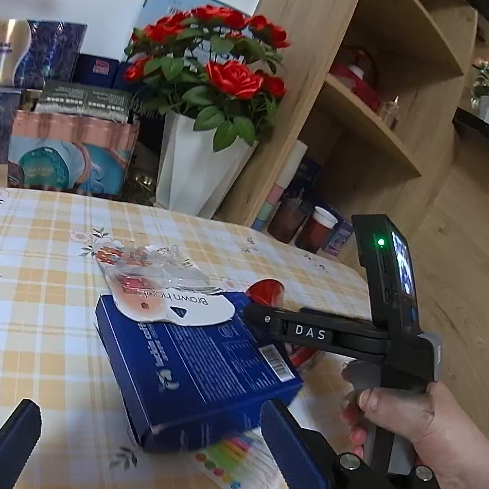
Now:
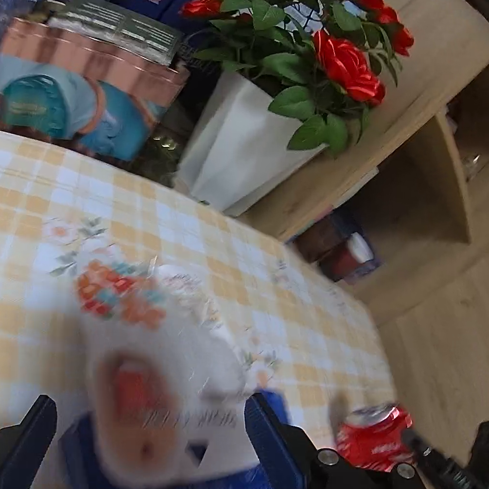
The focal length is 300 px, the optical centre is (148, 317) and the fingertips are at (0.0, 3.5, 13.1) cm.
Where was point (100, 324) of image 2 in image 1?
[112, 267]
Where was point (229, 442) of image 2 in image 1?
[202, 309]
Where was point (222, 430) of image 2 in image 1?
[197, 304]
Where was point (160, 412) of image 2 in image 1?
[150, 292]
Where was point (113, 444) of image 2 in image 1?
[124, 301]
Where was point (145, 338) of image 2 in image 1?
[139, 269]
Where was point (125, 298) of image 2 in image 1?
[126, 258]
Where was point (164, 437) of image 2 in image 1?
[154, 301]
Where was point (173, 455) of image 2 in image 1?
[163, 310]
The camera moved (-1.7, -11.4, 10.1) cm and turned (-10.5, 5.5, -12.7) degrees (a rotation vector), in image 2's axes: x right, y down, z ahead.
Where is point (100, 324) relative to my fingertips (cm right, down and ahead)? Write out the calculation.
Match in image 1: (112, 267)
Lens distortion: small
Without the rotation = (112, 267) rotated by (10.5, -5.5, 12.7) degrees = (99, 197)
Disparity in y = 197 - 324 = -127 px
Pixels from centre = 197 - 317 = -120 px
Depth = (focal length · move down - pixels from centre · move ahead) / disparity = (300 · (-11.4) - (-120) · 10.1) / (-127) = (-3420 - (-1212)) / (-127) = -2208 / (-127) = 17.4 cm
Right of the camera = (x - centre x) · depth / focal length = (100 - 148) · 17.4 / 300 = -2.8 cm
Down from the camera = (y - centre y) · depth / focal length = (324 - 317) · 17.4 / 300 = 0.4 cm
Offset = (right, down, depth) - fingertips = (-2.8, 0.4, 17.4) - (0.0, 3.5, 13.1) = (-2.8, -3.1, 4.3) cm
Would closing now pinch that exact spot? no
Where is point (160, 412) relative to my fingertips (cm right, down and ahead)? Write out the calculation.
Match in image 1: (150, 292)
Lens distortion: small
Without the rotation = (150, 292) rotated by (10.5, -5.5, 12.7) degrees = (133, 233)
Disparity in y = 233 - 412 = -179 px
Pixels from centre = 233 - 317 = -84 px
Depth = (focal length · move down - pixels from centre · move ahead) / disparity = (300 · (-11.4) - (-84) · 10.1) / (-179) = (-3420 - (-848.4)) / (-179) = -2571.6 / (-179) = 14.4 cm
Right of the camera = (x - centre x) · depth / focal length = (160 - 148) · 14.4 / 300 = 0.6 cm
Down from the camera = (y - centre y) · depth / focal length = (412 - 317) · 14.4 / 300 = 4.6 cm
Offset = (right, down, depth) - fingertips = (0.6, 4.6, 14.4) - (0.0, 3.5, 13.1) = (0.6, 1.1, 1.3) cm
Would closing now pinch that exact spot? maybe
